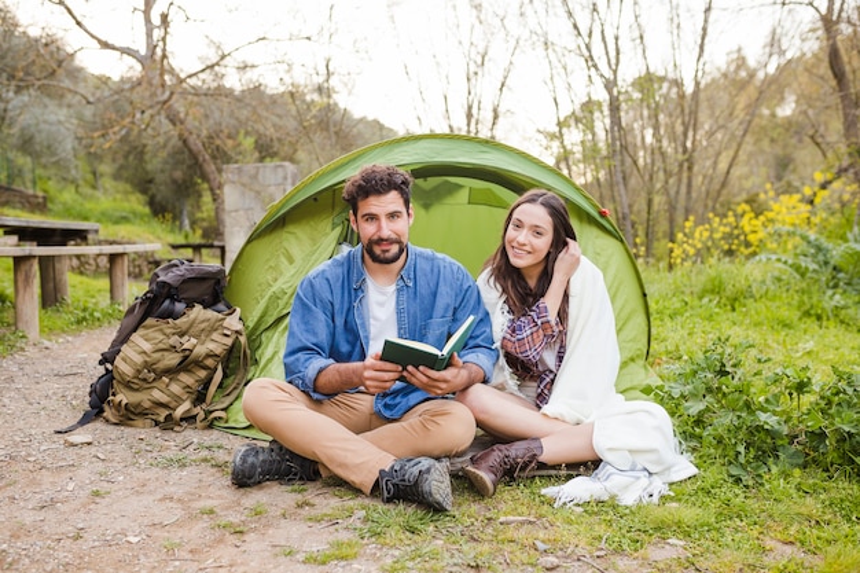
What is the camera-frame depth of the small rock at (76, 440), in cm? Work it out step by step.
Opposite edges: (64, 441), (92, 438)
Real size parallel to the image plane ~ 13.2 cm
Size in the image = sqrt((92 - 64)**2 + (441 - 438)**2) = 28 px
Focal length ~ 690 px
Distance from the camera = focal length * real size / size in the image = 690 * 13.2 / 28 = 325.3 cm
